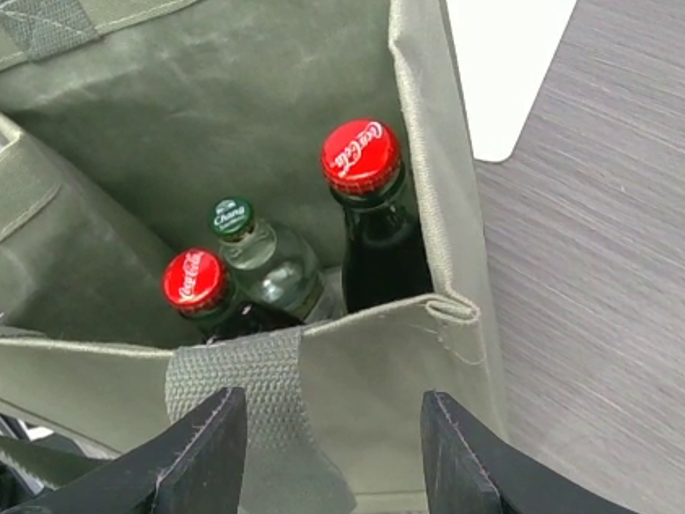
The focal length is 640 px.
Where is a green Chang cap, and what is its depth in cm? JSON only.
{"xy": [231, 215], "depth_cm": 36.0}
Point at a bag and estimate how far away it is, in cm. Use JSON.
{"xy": [152, 82], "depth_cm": 32.0}
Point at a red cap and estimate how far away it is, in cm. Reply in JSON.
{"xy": [362, 155], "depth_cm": 21.0}
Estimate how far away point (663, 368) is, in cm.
43.5
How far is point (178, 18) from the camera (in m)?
0.291
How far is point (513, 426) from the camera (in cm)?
44.3
